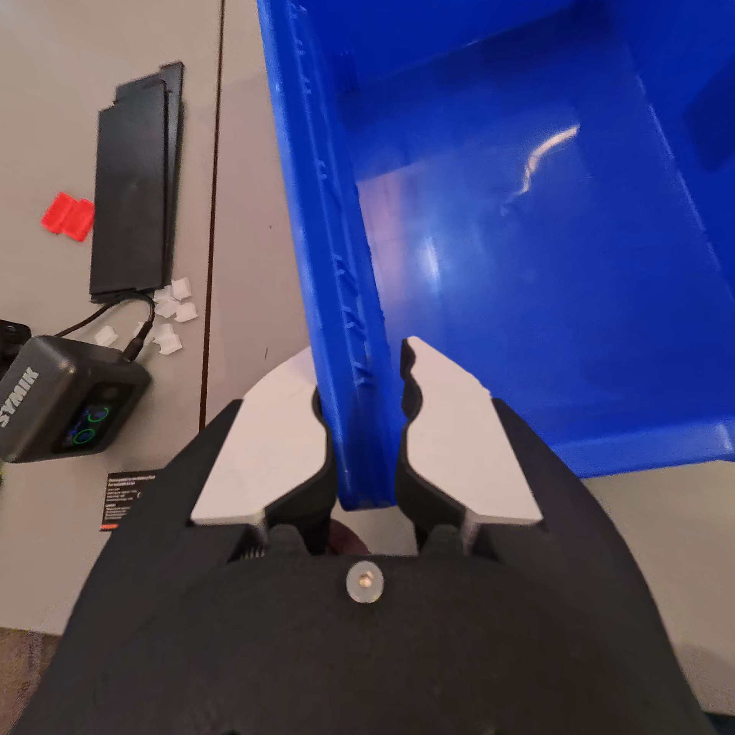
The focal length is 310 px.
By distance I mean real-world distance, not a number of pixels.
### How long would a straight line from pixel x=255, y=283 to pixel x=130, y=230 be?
approx. 13.4 centimetres

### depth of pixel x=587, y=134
approx. 18.6 centimetres

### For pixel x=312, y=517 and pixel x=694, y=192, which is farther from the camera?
pixel x=694, y=192

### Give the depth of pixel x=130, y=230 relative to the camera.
approx. 26.1 centimetres

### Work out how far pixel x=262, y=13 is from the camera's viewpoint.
approx. 12.4 centimetres

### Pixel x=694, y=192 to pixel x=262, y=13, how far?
approx. 23.0 centimetres

